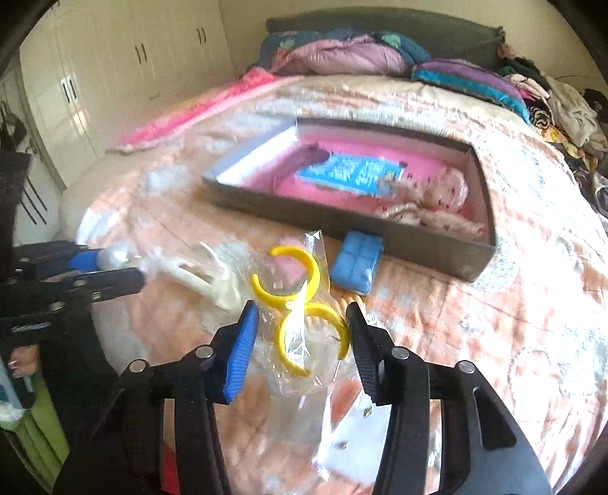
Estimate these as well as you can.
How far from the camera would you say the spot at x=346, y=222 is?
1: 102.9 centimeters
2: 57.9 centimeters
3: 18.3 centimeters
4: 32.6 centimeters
3
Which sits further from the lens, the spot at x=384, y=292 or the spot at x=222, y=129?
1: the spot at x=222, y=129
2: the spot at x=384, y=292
1
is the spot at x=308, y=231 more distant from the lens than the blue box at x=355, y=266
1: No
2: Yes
2
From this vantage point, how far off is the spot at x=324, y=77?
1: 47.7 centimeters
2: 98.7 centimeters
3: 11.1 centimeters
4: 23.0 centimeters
2
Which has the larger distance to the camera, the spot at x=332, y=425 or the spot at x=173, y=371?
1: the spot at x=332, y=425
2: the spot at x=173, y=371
1
